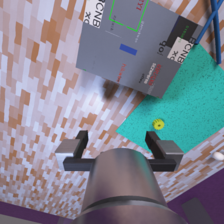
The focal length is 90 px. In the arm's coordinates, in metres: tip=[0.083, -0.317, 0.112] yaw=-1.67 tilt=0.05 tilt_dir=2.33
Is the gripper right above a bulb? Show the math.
Bulb: pixel (218, 156)
Going straight down, the gripper lands at: (115, 109)
Offset right in the image ~ 0.302 m
Offset up in the image ~ -0.131 m
Image right, in the arm's axes = (cos(yaw), sin(yaw)) = (cos(-1.67), sin(-1.67)) = (-0.099, -0.995)
Image up, in the arm's axes = (-sin(yaw), cos(yaw)) = (0.995, -0.099)
Move = offset right * image right + offset up * image up = 0.302 * (-0.099, -0.995) + (-0.131) * (0.995, -0.099) = (-0.160, -0.288) m
Target = tip + move = (0.083, -0.317) + (-0.160, -0.288) = (-0.077, -0.605) m
Length of the move = sqrt((-0.160)**2 + (-0.288)**2) = 0.329 m
Lined up (within 0.02 m)? 0.329 >= 0.02, so no
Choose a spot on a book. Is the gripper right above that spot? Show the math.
Book: pixel (134, 43)
Going straight down, the gripper lands at: (115, 109)
Offset right in the image ~ 0.026 m
Offset up in the image ~ 0.132 m
Image right, in the arm's axes = (cos(yaw), sin(yaw)) = (cos(-1.67), sin(-1.67)) = (-0.099, -0.995)
Image up, in the arm's axes = (-sin(yaw), cos(yaw)) = (0.995, -0.099)
Move = offset right * image right + offset up * image up = 0.026 * (-0.099, -0.995) + 0.132 * (0.995, -0.099) = (0.129, -0.039) m
Target = tip + move = (0.083, -0.317) + (0.129, -0.039) = (0.212, -0.356) m
Length of the move = sqrt(0.129**2 + (-0.039)**2) = 0.135 m
Lined up (within 0.02 m)? 0.135 >= 0.02, so no
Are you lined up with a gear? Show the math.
Gear: pixel (158, 124)
Going straight down, the gripper lands at: (115, 109)
Offset right in the image ~ 0.107 m
Offset up in the image ~ -0.031 m
Image right, in the arm's axes = (cos(yaw), sin(yaw)) = (cos(-1.67), sin(-1.67)) = (-0.099, -0.995)
Image up, in the arm's axes = (-sin(yaw), cos(yaw)) = (0.995, -0.099)
Move = offset right * image right + offset up * image up = 0.107 * (-0.099, -0.995) + (-0.031) * (0.995, -0.099) = (-0.041, -0.103) m
Target = tip + move = (0.083, -0.317) + (-0.041, -0.103) = (0.042, -0.420) m
Length of the move = sqrt((-0.041)**2 + (-0.103)**2) = 0.111 m
Lined up (within 0.02 m)? 0.111 >= 0.02, so no
